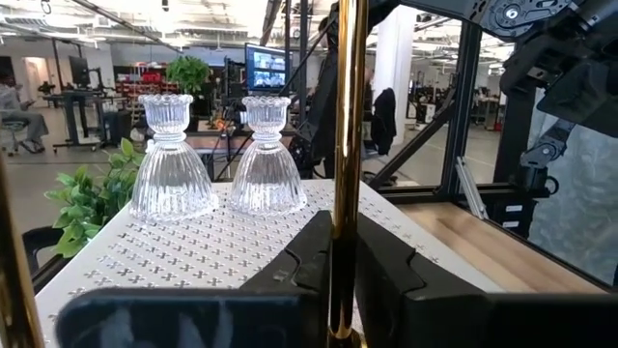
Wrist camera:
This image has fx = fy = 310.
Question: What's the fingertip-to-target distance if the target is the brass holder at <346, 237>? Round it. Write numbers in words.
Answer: two centimetres

